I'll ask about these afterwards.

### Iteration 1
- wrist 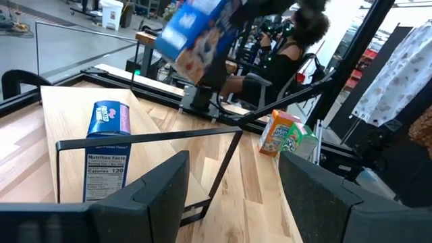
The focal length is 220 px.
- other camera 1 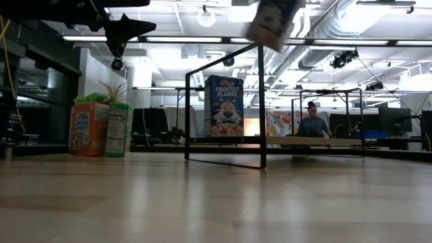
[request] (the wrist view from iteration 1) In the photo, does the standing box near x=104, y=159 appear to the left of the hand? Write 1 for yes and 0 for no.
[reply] 1
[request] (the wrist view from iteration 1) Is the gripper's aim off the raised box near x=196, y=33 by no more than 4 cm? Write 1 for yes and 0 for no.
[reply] 0

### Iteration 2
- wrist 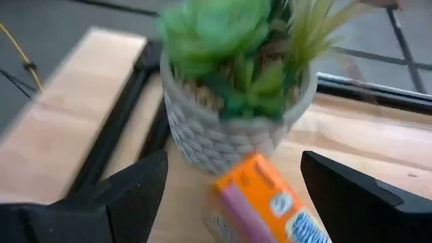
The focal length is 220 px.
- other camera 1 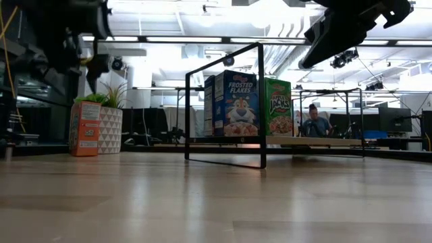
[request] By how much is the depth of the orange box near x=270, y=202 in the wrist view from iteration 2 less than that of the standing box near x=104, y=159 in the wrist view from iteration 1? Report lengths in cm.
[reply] 9.8 cm
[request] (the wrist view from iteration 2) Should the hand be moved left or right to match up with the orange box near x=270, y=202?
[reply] right
